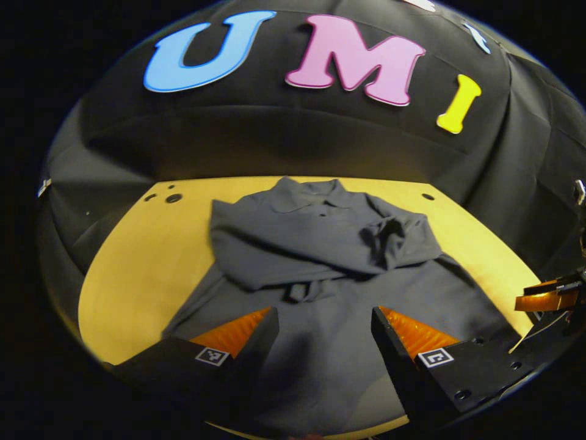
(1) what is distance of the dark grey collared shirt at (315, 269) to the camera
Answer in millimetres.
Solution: It's roughly 267 mm from the lens.
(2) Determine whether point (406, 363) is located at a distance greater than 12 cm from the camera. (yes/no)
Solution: no
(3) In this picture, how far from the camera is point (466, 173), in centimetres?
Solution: It's 58.9 cm away.
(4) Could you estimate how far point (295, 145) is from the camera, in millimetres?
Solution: 525 mm from the camera.
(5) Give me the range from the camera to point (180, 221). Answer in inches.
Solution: It's roughly 16.0 in from the lens.
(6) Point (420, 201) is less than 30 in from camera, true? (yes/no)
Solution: yes
